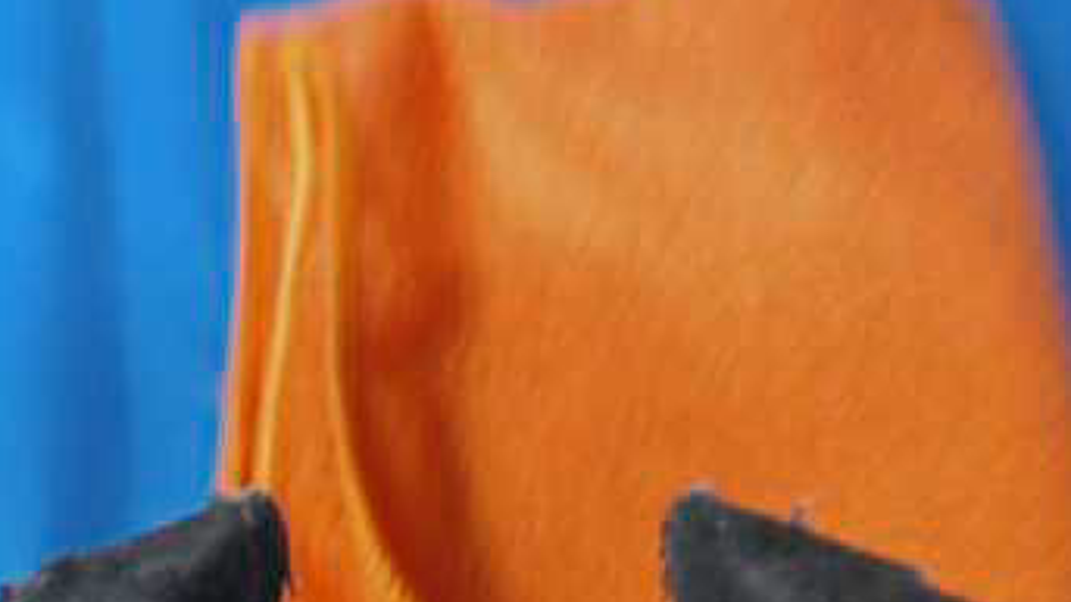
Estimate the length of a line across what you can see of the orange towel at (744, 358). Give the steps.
True size ≈ 14.3 cm
Opposite edges: (222, 459), (1059, 298)
Apparent size = √((1059 - 222)² + (459 - 298)²) = 852 px
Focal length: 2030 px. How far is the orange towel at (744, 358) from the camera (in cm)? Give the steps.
Distance = focal length · true size / apparent size = 2030 · 14.3 / 852 = 34.1 cm
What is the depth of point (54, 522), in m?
0.34
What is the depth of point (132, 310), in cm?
35.6
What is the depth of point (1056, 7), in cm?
36.4
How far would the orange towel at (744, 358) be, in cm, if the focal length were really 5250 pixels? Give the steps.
Distance = focal length · true size / apparent size = 5250 · 14.3 / 852 = 88.1 cm
